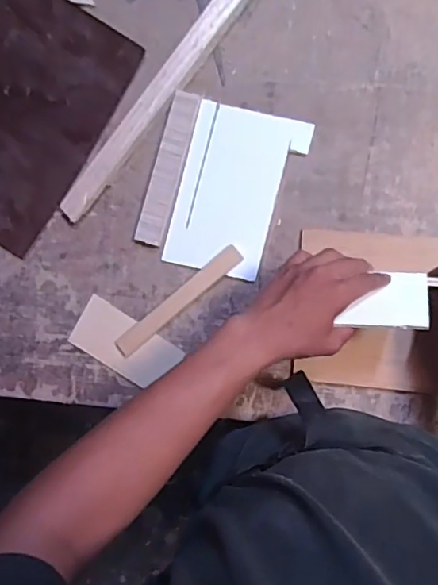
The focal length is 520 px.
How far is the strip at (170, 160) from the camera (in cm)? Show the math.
Endpoints: (188, 93), (146, 246)
True size ≈ 19.3 cm
Size in the image = √((188 − 146)² + (246 − 93)²) = 159 px
Depth = focal length × true size / size in the image = 520 × 19.3 / 159 = 63.1 cm
